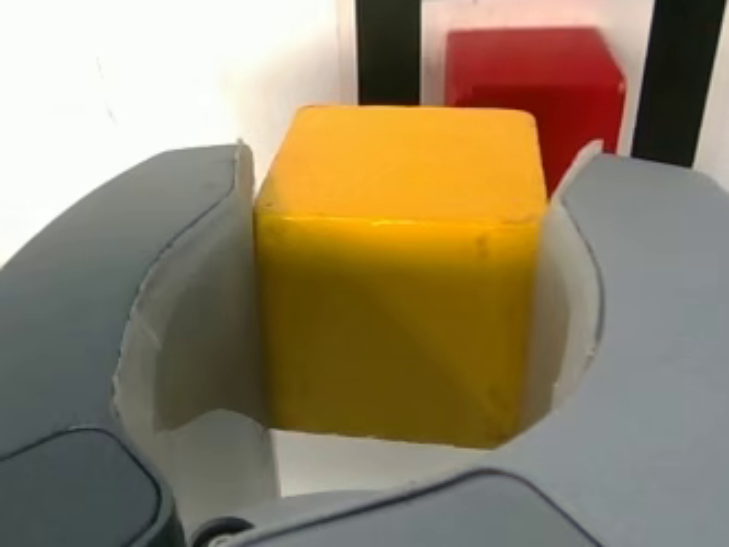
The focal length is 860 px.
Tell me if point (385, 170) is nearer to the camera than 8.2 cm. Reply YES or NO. NO.
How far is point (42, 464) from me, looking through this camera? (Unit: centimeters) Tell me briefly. 7.1 cm.
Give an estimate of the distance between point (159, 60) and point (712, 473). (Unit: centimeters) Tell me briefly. Straight line: 21.6 cm.
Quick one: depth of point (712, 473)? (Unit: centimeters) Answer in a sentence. The depth is 6.6 cm.
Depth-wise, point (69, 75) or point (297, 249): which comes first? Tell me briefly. Going with point (297, 249).
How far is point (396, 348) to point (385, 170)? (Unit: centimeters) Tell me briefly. Around 2.6 cm, point to point.
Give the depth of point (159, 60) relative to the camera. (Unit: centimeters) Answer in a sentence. It's 24.8 cm away.
